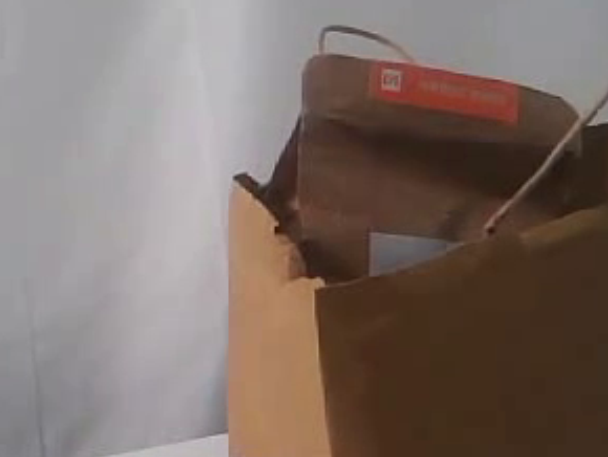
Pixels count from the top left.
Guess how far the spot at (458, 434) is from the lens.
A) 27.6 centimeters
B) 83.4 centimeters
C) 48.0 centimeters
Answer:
A
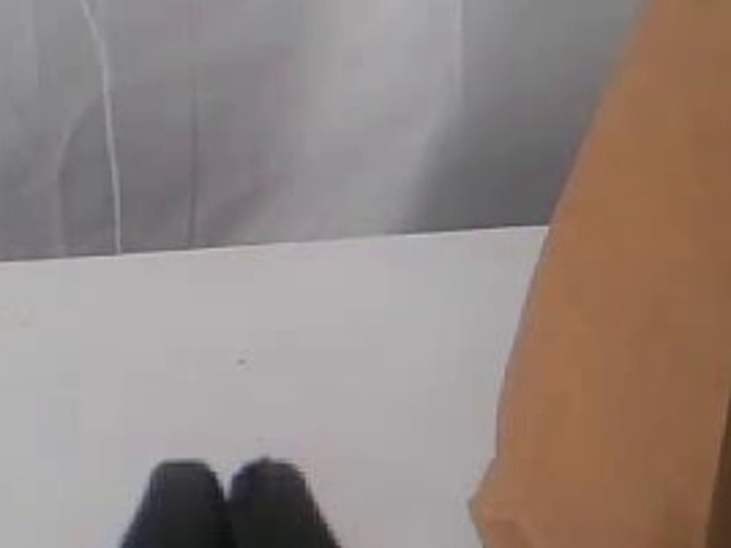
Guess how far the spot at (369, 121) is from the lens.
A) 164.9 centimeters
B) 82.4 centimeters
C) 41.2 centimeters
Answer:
B
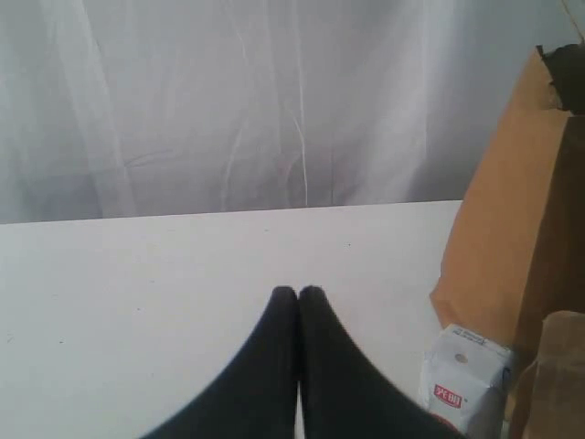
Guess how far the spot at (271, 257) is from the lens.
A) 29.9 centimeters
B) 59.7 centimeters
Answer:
B
